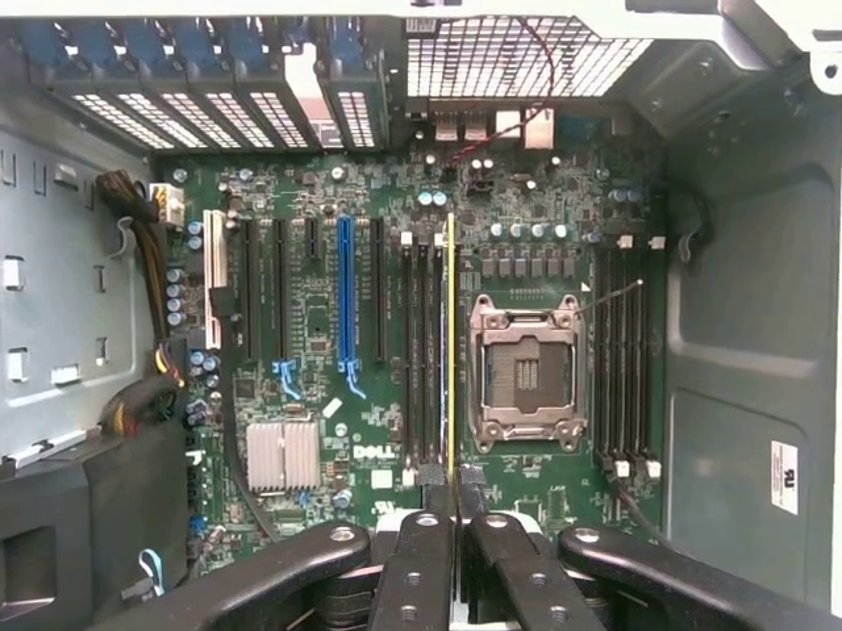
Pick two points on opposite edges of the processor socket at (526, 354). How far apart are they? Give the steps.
Real size ≈ 8.5 cm
Endpoints: (526, 308), (528, 440)
Size in the image = √((528 − 526)² + (440 − 308)²) = 132 px
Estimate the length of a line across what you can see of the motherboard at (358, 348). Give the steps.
Real size ≈ 30.7 cm
Endpoints: (191, 364), (664, 320)
Size in the image = √((664 − 191)² + (364 − 320)²) = 475 px
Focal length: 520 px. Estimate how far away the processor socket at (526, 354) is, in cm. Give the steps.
Depth = focal length × real size / size in the image = 520 × 8.5 / 132 = 33.5 cm
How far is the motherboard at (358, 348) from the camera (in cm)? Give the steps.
Depth = focal length × real size / size in the image = 520 × 30.7 / 475 = 33.6 cm
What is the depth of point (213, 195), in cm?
32.9
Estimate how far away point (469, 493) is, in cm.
13.7
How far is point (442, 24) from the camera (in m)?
0.215
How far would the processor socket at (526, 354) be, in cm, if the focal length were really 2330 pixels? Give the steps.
Depth = focal length × real size / size in the image = 2330 × 8.5 / 132 = 150.0 cm
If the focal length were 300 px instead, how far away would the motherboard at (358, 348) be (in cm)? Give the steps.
Depth = focal length × real size / size in the image = 300 × 30.7 / 475 = 19.4 cm
